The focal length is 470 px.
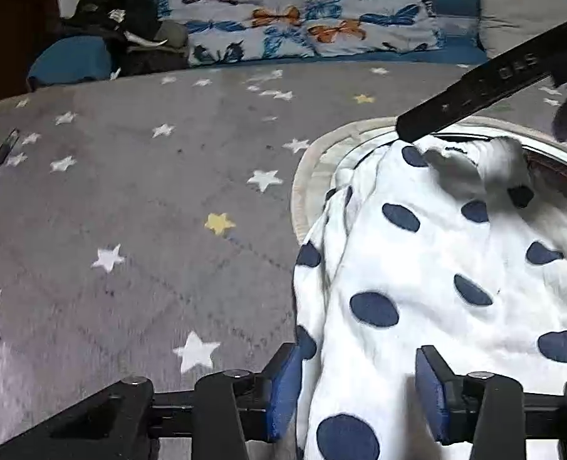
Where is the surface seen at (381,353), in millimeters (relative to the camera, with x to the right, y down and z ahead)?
(42, 54, 195)

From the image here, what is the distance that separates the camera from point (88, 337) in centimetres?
23.1

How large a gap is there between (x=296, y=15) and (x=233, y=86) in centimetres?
140.3

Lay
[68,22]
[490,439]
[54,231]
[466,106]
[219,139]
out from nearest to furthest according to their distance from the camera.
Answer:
[490,439] → [466,106] → [54,231] → [219,139] → [68,22]

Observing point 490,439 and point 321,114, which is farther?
point 321,114

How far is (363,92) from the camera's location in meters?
0.497

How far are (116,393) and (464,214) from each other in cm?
23.6

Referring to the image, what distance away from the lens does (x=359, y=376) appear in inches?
7.34

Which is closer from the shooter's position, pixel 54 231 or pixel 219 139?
pixel 54 231

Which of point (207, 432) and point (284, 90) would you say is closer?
point (207, 432)

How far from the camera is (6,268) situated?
10.94 inches

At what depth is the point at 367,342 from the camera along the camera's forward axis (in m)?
0.199

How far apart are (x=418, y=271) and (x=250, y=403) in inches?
5.96

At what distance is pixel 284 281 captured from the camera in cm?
26.2

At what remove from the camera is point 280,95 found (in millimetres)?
492

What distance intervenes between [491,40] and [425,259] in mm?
2023

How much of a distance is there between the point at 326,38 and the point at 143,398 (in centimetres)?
182.7

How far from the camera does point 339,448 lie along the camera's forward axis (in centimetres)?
16.4

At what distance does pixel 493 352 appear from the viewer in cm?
19.8

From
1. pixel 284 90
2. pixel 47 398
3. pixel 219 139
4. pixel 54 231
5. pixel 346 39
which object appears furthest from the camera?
pixel 346 39

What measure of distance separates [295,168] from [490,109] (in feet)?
0.822

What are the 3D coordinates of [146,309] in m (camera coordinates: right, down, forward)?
(-0.076, 0.043, 0.247)

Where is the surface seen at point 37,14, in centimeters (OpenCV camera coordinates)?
(-123.2, -102.5, 185.9)
